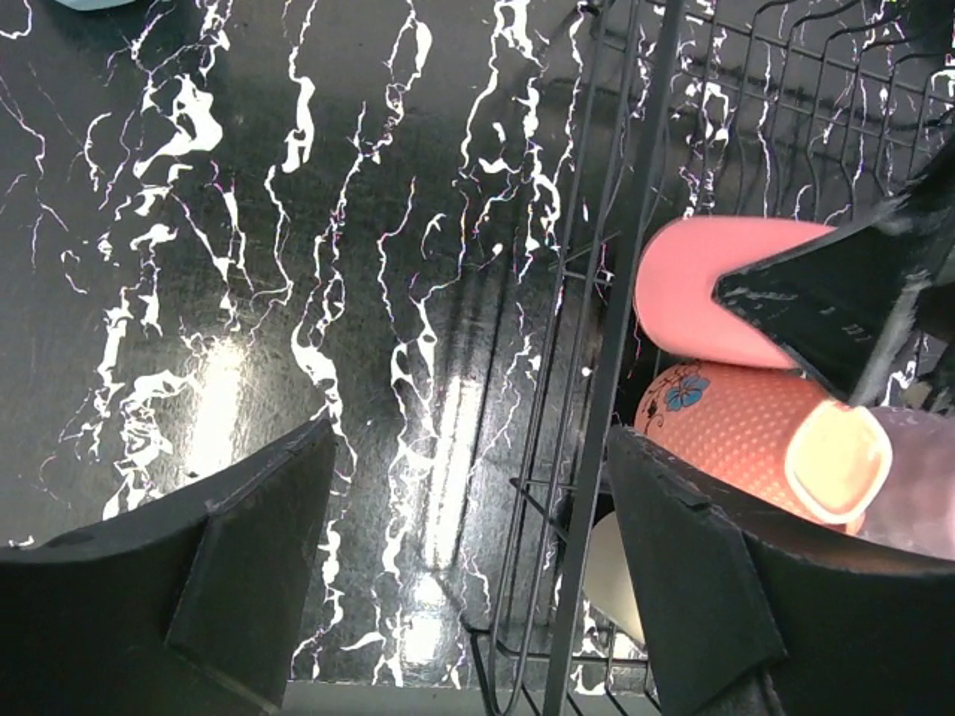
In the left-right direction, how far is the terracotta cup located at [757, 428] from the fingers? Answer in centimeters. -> From here, 12.3 centimeters right.
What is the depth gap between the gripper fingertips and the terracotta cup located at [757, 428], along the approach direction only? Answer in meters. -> 0.061 meters ahead.
